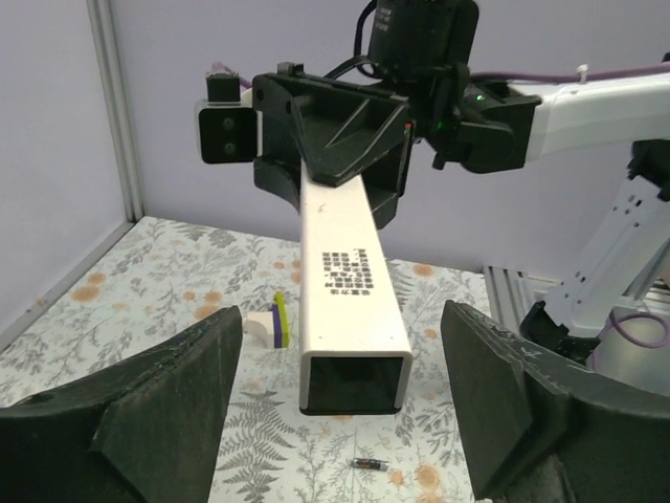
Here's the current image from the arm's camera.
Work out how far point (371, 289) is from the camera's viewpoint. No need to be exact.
5 in.
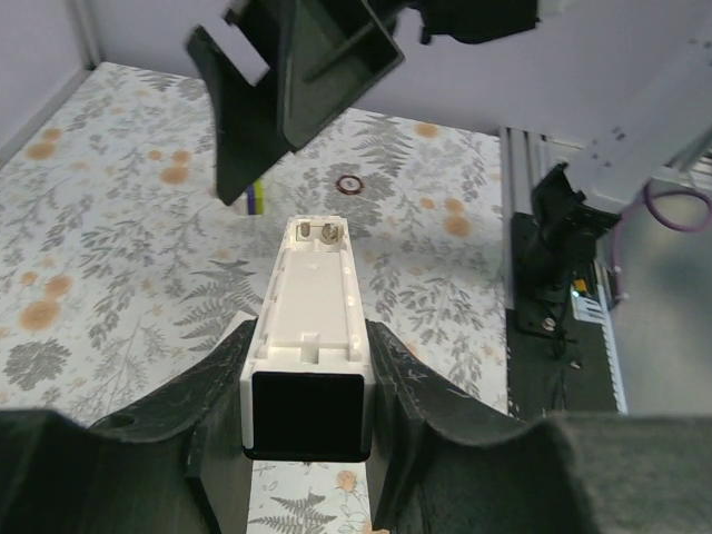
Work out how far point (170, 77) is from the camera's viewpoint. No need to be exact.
32 in.
